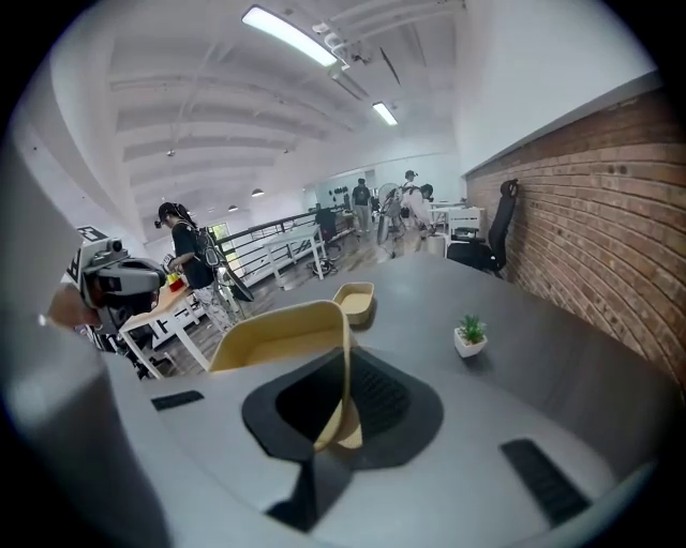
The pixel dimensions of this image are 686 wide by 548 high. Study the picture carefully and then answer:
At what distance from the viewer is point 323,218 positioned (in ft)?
12.664

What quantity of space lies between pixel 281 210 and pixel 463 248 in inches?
217.14

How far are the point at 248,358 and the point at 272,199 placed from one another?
6167 mm

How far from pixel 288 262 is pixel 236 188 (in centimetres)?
355.2

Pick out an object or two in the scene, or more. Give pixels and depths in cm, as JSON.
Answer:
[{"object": "held container", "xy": [281, 335], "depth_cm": 16.6}, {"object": "plant", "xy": [470, 335], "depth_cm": 25.6}]

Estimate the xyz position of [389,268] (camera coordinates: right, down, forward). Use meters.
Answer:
(0.186, -0.004, 0.730)

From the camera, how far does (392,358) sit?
1.031ft

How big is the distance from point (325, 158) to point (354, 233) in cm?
273.3

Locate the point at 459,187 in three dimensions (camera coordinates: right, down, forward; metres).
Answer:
(2.959, -2.194, 3.577)

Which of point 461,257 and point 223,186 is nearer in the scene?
point 461,257

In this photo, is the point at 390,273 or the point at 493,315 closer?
the point at 493,315

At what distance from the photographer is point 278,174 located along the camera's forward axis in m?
5.027

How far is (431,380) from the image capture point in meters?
0.247

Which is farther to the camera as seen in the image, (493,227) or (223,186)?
(223,186)

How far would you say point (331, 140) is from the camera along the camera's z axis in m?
4.369

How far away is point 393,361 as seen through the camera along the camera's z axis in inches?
12.07

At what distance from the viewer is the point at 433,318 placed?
1.284 ft

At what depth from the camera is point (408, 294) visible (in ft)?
1.679
